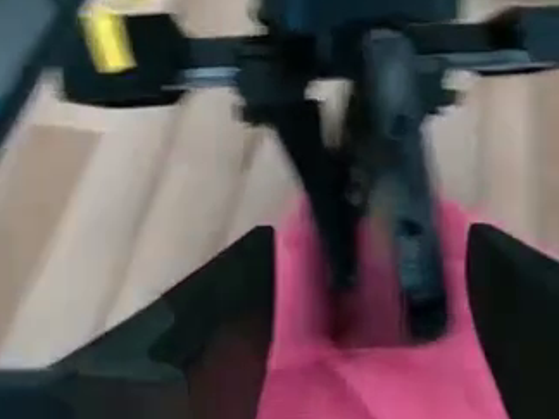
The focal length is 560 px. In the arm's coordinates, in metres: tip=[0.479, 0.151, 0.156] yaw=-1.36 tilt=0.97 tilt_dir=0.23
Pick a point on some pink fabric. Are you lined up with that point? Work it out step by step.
Pink fabric: at (370, 404)
Spot straight below the gripper: (358, 402)
Gap right in the image ≈ 0.004 m
Gap up in the image ≈ 0.000 m
Image right, in the arm's axes = (cos(yaw), sin(yaw)) = (cos(-1.36), sin(-1.36)) = (0.209, -0.978)
Image up, in the arm's axes = (-sin(yaw), cos(yaw)) = (0.978, 0.209)
Move = gap right * image right + gap up * image up = 0.004 * (0.209, -0.978) + 0.000 * (0.978, 0.209) = (0.001, -0.004) m
Target = tip + move = (0.479, 0.151) + (0.001, -0.004) = (0.480, 0.147) m
Distance to move = sqrt(0.001^2 + (-0.004)^2) = 0.004 m
Lined up (within 0.02 m)? 0.004 < 0.02, so yes
